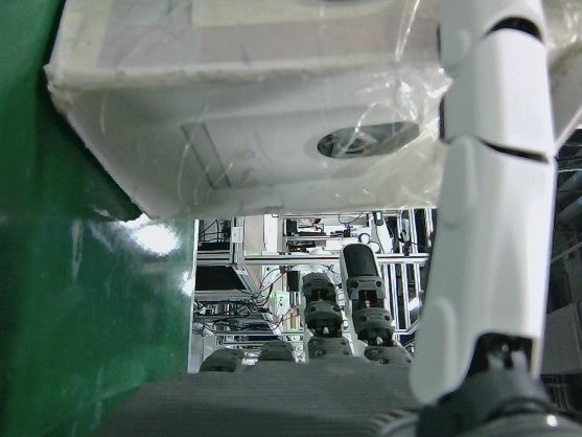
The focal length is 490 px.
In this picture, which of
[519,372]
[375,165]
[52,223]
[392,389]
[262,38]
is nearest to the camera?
[519,372]

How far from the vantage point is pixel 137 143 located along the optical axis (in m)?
0.136

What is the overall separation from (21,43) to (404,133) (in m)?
0.108

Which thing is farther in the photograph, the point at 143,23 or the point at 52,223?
the point at 52,223

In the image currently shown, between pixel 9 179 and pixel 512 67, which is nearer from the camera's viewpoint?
pixel 512 67

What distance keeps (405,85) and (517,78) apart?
43 mm

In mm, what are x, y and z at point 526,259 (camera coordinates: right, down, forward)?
(33, 6, 68)

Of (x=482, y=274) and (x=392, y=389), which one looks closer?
(x=482, y=274)

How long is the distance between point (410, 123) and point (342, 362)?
7.0 cm

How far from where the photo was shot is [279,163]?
15.9 cm

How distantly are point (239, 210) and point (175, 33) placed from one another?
84 millimetres

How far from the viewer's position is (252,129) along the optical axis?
136mm

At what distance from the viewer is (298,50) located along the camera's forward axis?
11.3 cm

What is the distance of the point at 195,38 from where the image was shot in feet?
0.383

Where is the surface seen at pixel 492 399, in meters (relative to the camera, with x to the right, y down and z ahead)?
(0.027, 0.024, 0.064)

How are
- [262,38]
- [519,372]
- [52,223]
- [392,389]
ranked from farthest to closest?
[52,223] → [262,38] → [392,389] → [519,372]

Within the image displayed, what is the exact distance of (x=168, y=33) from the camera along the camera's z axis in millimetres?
118

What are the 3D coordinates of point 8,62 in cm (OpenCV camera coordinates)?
(-7.2, -4.0, 12.2)

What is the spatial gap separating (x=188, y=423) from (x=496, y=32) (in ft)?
0.271

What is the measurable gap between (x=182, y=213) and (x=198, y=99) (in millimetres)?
75

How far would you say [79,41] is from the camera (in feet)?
0.392

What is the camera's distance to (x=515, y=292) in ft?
0.221

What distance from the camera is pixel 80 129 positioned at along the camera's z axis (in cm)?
12.8
